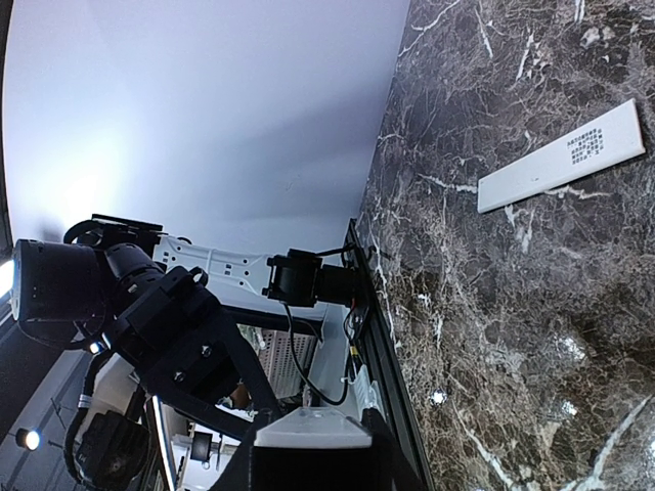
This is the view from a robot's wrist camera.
Operator: depth from camera for the surface at (528, 87)
Give it in cm. Leave out the unit.
Robot: 20.1
Operator: Figure out whether the surface at (452, 49) or the surface at (148, 195) is nearer the camera.
Robot: surface at (452, 49)
Operator: Which one is deeper in the image, the surface at (53, 112) or the surface at (158, 383)?
Robot: surface at (53, 112)
